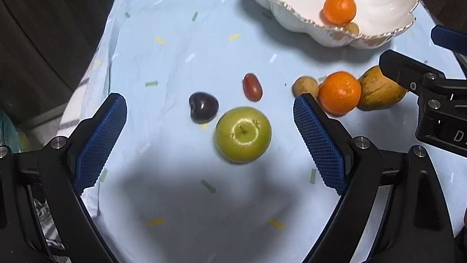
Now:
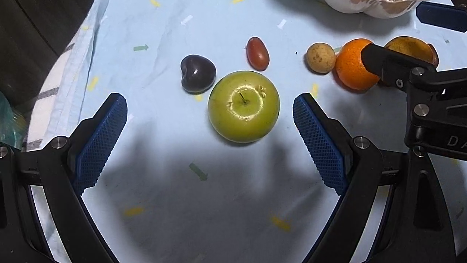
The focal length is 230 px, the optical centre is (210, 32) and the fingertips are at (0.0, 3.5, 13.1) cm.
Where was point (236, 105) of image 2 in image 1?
[237, 135]
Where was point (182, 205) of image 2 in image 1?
[196, 213]
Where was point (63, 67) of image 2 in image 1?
[81, 101]
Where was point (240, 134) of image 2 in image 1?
[241, 156]
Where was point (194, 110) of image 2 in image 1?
[202, 137]
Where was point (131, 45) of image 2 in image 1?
[142, 81]
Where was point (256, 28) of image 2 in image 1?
[250, 64]
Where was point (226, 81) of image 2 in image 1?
[229, 116]
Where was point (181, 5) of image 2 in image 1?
[184, 42]
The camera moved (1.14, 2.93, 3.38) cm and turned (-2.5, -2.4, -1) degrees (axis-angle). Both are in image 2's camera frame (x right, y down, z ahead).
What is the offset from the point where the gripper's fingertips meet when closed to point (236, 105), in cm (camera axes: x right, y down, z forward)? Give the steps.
Match in image 1: (237, 135)
Lens distortion: too large to triangulate
Estimated depth ≈ 13.3 cm
Right of the camera ≈ 1.6 cm
Down from the camera ≈ 4.4 cm
From the fingertips = (right, down, depth) − fingertips = (1.6, 4.4, 13.3) − (0.0, 3.5, 13.1) = (1.6, 0.9, 0.2) cm
Between the fingers? yes
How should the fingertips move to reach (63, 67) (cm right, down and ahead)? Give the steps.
Match in image 1: (81, 101)
Lens distortion: noticeable, but triangulation still works here
Without the rotation = (81, 101) rotated by (2.5, 2.4, 1) degrees = (94, 87)
Disparity in x = 94 − 63 = 31 px
Pixels from centre = 94 − 210 = -116 px
Depth = (focal length × move right − pixels from centre × move ahead) ÷ disparity = (230 × 1.14 − (-116) × 3.38) ÷ 31 = (262.2 − (-392.08)) ÷ 31 = 654.28 ÷ 31 = 21.1 cm
Right of the camera ≈ -16.0 cm
Down from the camera ≈ 3.8 cm
From the fingertips = (right, down, depth) − fingertips = (-16.0, 3.8, 21.1) − (0.0, 3.5, 13.1) = (-16.0, 0.3, 8.0) cm
Between the fingers? no
